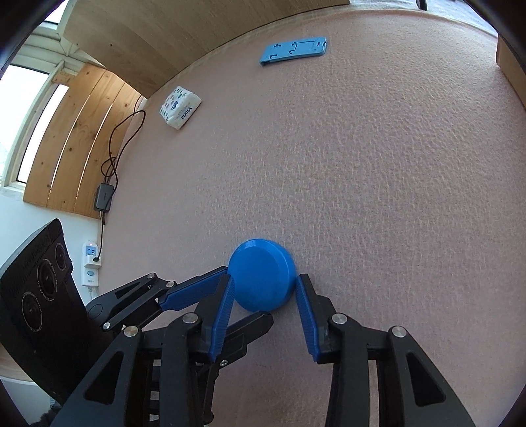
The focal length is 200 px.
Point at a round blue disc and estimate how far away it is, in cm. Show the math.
Pixel: (262, 269)
Edges: (253, 239), (272, 309)
Size in pixels = sqrt((272 - 253)^2 + (309 - 239)^2) = 73 px
Actual size ≈ 4.6 cm
Distance from the camera = focal length * actual size / size in pixels = 200 * 4.6 / 73 = 12.6 cm
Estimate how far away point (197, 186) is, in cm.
19.7
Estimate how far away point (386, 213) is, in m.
0.102
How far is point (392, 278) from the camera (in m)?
0.095
